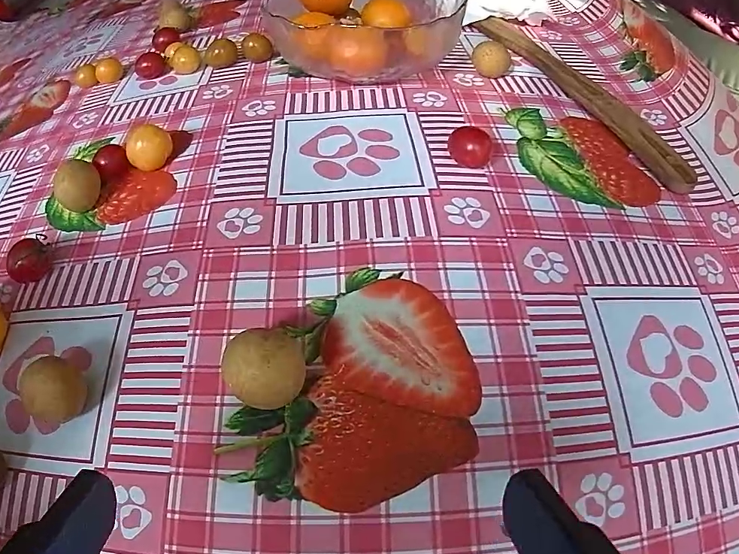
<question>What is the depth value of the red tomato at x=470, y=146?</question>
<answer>18.3cm.</answer>
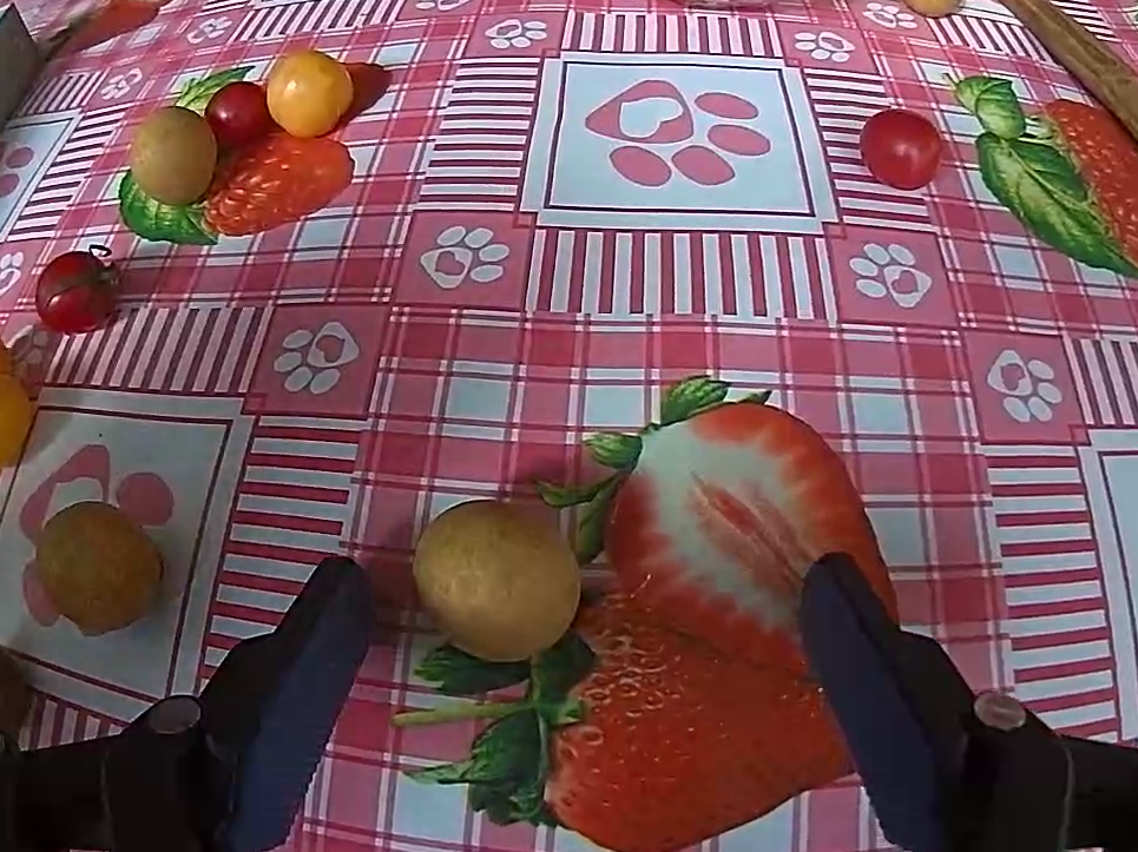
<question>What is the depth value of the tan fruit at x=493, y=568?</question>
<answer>10.5cm.</answer>
